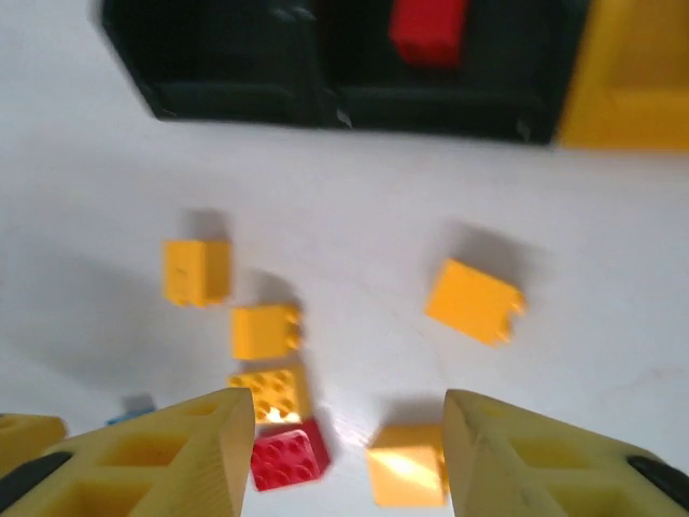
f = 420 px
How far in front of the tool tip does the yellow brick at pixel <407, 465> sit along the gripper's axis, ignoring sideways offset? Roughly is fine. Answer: Roughly 8 cm ahead of the tips.
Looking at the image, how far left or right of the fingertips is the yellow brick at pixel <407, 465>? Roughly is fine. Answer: Around 3 cm to the right.
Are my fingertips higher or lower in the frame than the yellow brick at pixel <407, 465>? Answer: The fingertips are higher in the frame.
